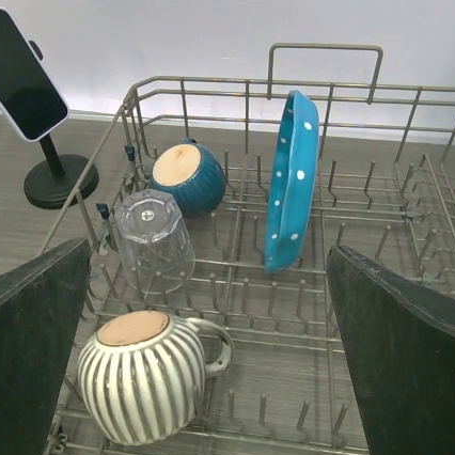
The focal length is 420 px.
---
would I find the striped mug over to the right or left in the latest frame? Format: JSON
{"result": "left"}
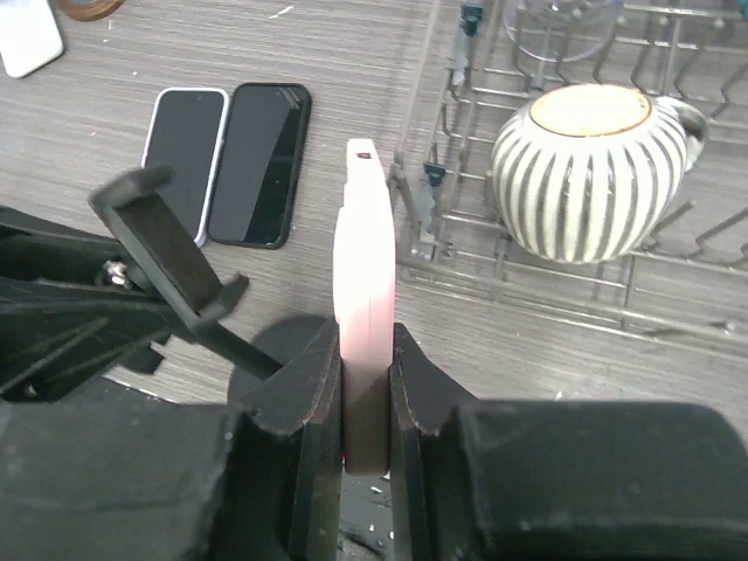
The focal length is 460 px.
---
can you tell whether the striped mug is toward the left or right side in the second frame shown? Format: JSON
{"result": "right"}
